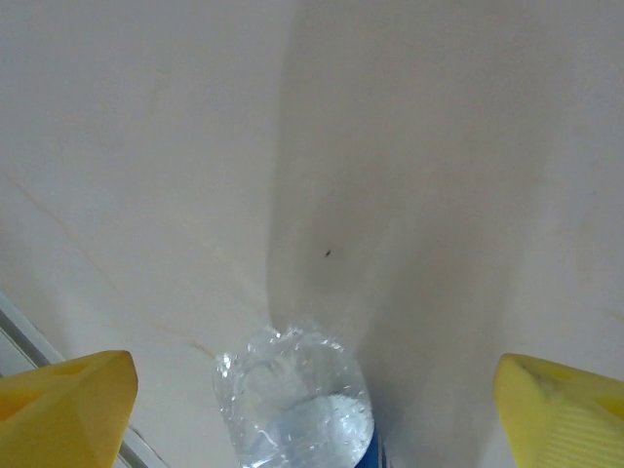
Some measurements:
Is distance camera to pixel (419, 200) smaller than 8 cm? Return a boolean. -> false
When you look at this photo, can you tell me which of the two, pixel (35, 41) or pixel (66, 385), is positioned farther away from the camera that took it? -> pixel (35, 41)
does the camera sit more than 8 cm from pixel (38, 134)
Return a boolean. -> true
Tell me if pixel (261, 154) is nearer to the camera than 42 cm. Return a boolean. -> true
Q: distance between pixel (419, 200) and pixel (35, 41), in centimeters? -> 20.2 cm
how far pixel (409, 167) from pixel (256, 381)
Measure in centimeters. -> 12.5 cm
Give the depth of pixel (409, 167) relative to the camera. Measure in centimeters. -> 16.6 cm
